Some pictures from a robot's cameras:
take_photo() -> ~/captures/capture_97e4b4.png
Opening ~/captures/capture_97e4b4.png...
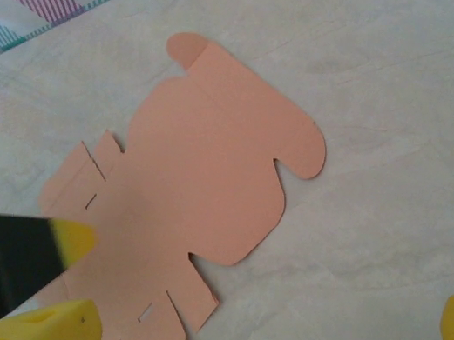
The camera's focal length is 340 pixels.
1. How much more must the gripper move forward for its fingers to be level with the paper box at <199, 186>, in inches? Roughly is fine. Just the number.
8
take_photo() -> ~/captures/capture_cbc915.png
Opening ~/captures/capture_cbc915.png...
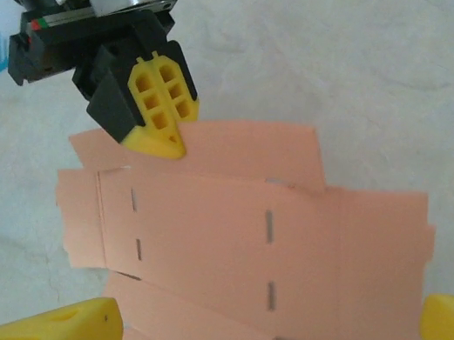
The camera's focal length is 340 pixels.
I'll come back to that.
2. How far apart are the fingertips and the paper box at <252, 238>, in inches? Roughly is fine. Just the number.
5
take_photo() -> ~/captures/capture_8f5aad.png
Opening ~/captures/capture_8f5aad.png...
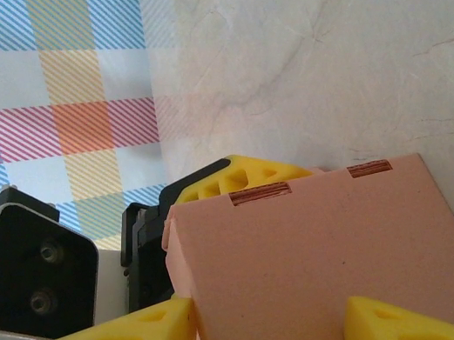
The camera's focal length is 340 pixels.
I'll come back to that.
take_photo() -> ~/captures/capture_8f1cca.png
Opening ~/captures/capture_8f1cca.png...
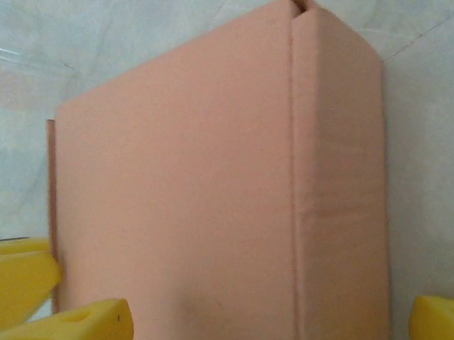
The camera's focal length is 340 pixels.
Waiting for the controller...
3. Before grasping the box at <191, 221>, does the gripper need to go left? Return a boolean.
True
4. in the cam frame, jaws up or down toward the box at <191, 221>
up
